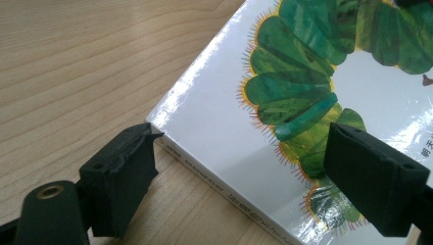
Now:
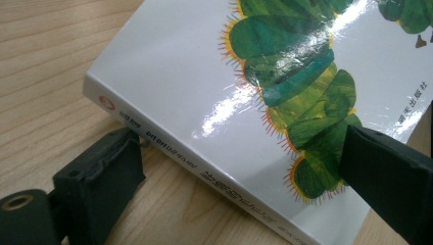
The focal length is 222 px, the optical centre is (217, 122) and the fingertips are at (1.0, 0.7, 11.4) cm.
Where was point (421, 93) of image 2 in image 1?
out of view
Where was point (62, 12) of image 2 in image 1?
[128, 30]
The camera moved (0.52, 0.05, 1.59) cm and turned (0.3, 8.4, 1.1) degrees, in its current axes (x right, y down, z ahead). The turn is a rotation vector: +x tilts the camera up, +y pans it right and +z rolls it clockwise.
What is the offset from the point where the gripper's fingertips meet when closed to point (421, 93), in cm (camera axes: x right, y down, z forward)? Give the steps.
In image 1: out of view, so can't triangulate
Depth by eye ~ 11.3 cm
Right of the camera = (x - centre x) * depth / focal length = (421 - 217) * 11.3 / 222 = 10.4 cm
Down from the camera = (y - centre y) * depth / focal length = (93 - 122) * 11.3 / 222 = -1.5 cm
From the fingertips = (right, down, depth) - fingertips = (10.4, -1.5, 11.3) - (1.0, 0.7, 11.4) = (9.4, -2.2, -0.1) cm
Between the fingers? no
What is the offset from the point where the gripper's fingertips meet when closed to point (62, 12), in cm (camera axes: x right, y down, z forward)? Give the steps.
In image 1: (128, 30)
Lens distortion: small
Without the rotation = (128, 30) rotated by (-0.3, -8.4, -1.1) degrees = (86, 27)
Disparity in x = 86 - 62 = 24 px
Pixels from centre = 86 - 217 = -131 px
Depth = (focal length * move right - pixels from centre * move ahead) / disparity = (222 * 0.52 - (-131) * 1.59) / 24 = (115.44 - (-208.29)) / 24 = 323.73 / 24 = 13.5 cm
Right of the camera = (x - centre x) * depth / focal length = (62 - 217) * 13.5 / 222 = -9.4 cm
Down from the camera = (y - centre y) * depth / focal length = (12 - 122) * 13.5 / 222 = -6.7 cm
From the fingertips = (right, down, depth) - fingertips = (-9.4, -6.7, 13.5) - (1.0, 0.7, 11.4) = (-10.4, -7.4, 2.1) cm
Between the fingers? no
